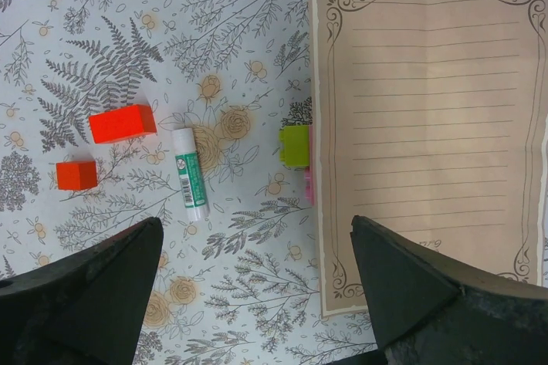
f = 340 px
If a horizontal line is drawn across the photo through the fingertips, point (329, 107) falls above it.
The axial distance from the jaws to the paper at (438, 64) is 0.155 m.
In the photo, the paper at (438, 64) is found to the right of the gripper.
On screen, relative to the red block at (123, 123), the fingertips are lower.
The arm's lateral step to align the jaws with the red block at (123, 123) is 0.115 m left.
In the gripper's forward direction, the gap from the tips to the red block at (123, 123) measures 0.142 m.
